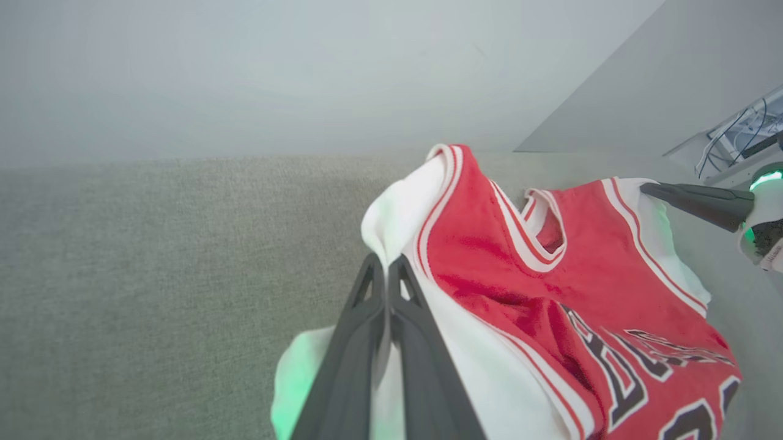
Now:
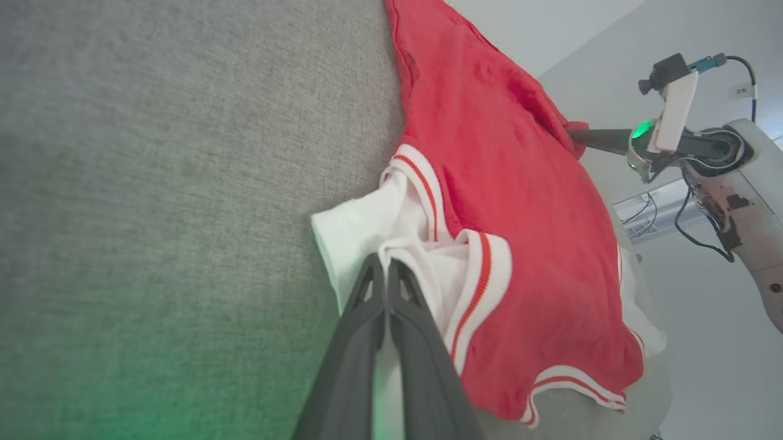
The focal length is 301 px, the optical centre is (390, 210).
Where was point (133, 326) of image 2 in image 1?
out of view
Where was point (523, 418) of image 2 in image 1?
out of view
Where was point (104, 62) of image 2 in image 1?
out of view
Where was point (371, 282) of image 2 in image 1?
on the gripper
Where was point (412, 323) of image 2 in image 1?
on the gripper
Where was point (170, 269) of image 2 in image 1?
out of view
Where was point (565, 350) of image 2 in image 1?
out of view
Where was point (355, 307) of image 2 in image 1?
on the gripper
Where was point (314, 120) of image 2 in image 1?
out of view
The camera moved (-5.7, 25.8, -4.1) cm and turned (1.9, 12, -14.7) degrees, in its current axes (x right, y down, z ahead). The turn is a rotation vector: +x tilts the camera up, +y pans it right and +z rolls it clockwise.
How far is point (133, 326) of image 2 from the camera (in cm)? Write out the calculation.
Match in image 1: out of view, so can't triangulate
Estimated depth ≈ 7.5 cm
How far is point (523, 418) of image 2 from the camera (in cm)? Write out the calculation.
Match in image 1: out of view, so can't triangulate
Estimated depth ≈ 15.7 cm
